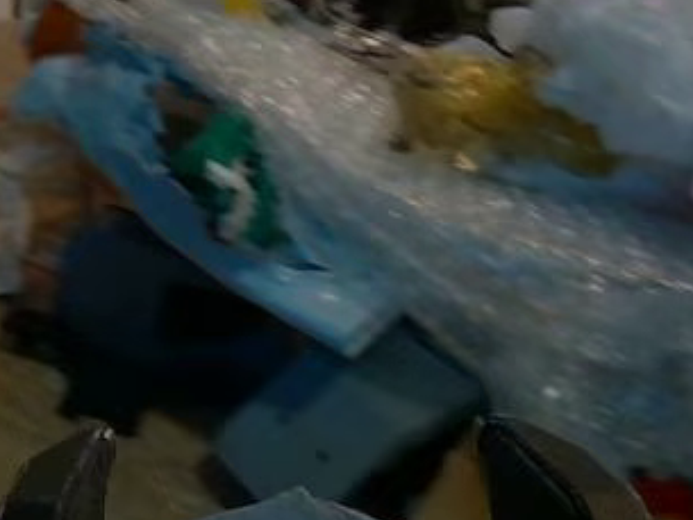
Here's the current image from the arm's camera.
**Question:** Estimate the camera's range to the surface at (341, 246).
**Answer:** Its depth is about 11.4 in.

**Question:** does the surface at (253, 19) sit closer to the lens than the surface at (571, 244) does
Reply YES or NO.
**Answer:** NO

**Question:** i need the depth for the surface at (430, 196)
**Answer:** Roughly 11.4 in.

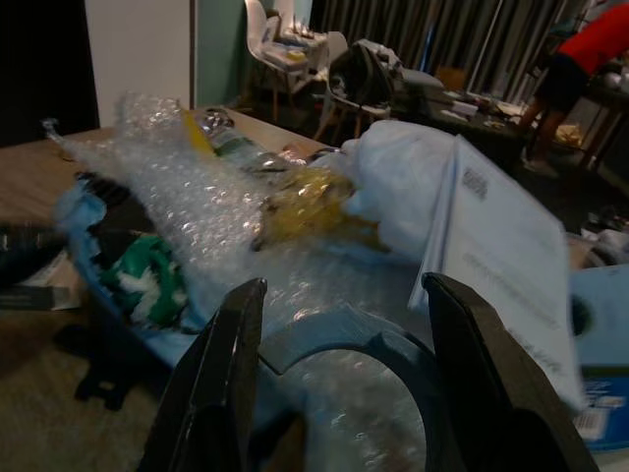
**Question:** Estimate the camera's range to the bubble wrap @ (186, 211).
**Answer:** Its depth is about 9.6 in.

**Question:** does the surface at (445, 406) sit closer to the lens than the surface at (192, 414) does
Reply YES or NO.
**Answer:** NO

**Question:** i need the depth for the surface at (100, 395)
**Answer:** Roughly 10.2 in.

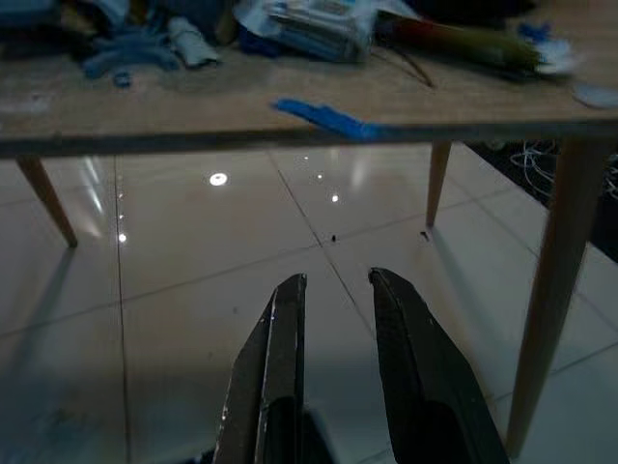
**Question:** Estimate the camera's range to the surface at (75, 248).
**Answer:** Its depth is about 50.1 in.

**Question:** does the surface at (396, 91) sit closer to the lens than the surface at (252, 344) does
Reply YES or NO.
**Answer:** NO

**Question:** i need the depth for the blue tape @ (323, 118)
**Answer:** Roughly 10.8 in.

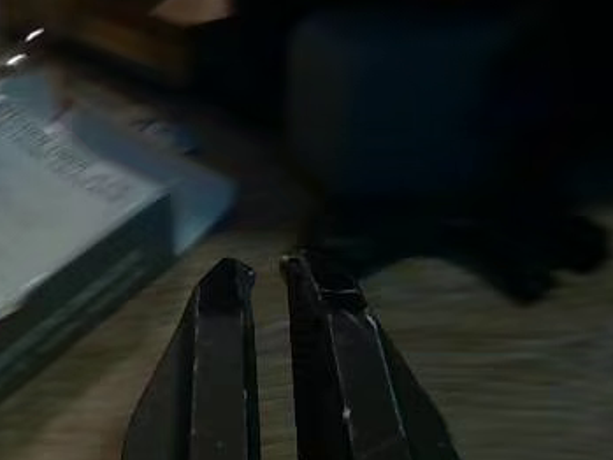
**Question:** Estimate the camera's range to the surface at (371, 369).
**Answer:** Its depth is about 3.1 in.

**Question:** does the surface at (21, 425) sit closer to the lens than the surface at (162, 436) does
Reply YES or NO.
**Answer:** NO

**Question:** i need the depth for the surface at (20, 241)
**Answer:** Roughly 6.5 in.

